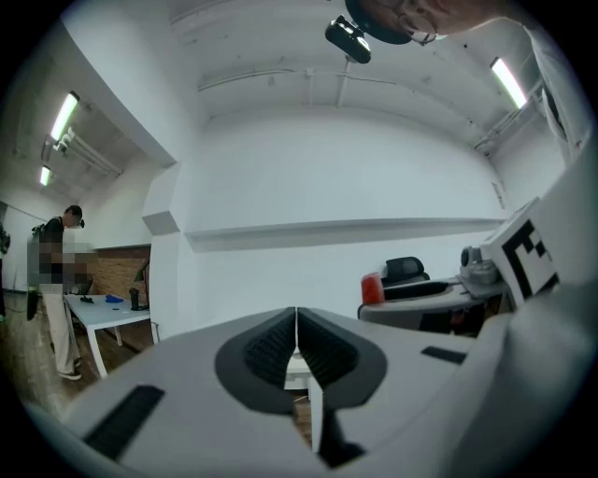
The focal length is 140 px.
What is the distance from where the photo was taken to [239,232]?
114.3 cm

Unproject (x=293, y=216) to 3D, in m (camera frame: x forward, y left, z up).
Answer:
(1.008, 0.038, 0.166)

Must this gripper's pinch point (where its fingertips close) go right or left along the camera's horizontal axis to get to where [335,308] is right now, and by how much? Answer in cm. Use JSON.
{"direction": "right", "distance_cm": 27.5}

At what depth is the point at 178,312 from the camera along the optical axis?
0.832 m

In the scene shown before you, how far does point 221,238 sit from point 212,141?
3.612 ft

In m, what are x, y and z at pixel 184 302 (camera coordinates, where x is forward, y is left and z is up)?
(0.908, 0.938, -0.525)

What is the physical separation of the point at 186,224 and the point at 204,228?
0.670 feet

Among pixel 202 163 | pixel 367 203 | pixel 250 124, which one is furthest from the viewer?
pixel 250 124

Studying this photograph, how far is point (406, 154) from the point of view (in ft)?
3.766

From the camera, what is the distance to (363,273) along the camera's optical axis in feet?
3.449

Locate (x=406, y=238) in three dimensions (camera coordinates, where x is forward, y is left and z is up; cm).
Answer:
(109.7, -97.6, 0.5)

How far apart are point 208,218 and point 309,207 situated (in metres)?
0.806

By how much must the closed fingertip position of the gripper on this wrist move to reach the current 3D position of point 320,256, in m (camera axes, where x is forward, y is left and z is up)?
(0.980, -0.163, -0.082)

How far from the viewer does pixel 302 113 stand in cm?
127.4

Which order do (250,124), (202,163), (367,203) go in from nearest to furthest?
(367,203), (202,163), (250,124)

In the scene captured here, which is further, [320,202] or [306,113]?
[306,113]

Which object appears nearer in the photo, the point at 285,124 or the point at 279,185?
the point at 279,185

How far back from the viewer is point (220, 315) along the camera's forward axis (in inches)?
39.55

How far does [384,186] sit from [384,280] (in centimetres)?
78.3

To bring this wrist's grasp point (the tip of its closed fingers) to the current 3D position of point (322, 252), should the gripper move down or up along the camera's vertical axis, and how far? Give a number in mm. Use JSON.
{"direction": "down", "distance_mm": 53}

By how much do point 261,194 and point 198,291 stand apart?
100.1 centimetres

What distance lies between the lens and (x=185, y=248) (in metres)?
1.006

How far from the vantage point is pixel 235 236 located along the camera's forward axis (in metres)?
1.140

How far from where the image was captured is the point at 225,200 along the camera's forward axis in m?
1.046

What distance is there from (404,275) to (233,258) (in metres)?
1.367

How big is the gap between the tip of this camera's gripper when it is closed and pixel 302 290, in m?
0.991

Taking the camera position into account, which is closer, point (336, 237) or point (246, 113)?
point (336, 237)
